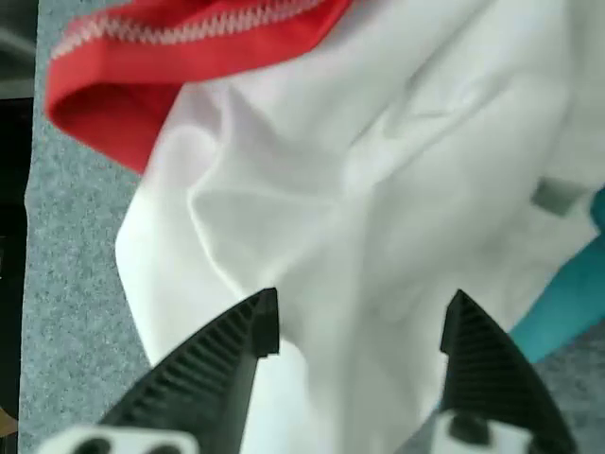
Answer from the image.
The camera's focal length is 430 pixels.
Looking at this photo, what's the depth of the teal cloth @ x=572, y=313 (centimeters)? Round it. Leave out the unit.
16

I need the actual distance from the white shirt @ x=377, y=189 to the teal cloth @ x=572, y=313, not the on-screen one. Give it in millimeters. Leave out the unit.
91

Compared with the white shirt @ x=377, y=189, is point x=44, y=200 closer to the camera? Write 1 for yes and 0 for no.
0

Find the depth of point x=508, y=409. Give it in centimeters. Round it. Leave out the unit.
8

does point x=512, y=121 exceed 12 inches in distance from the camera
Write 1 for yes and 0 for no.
0

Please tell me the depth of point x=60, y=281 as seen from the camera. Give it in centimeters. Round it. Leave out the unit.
31

